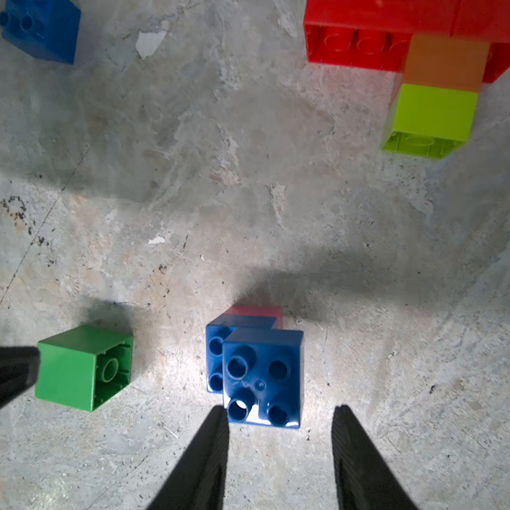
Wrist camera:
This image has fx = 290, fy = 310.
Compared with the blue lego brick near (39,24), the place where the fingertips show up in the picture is lower.
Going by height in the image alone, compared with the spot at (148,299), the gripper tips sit lower.
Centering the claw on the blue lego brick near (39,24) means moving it 5.5 in to the left and 4.9 in up.
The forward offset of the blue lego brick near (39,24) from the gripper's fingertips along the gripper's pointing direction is 5.7 in.
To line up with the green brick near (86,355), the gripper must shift left.
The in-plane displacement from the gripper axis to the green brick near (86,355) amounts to 4.2 in to the left and 1.2 in down.
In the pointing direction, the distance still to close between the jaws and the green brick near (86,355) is 2.3 in.
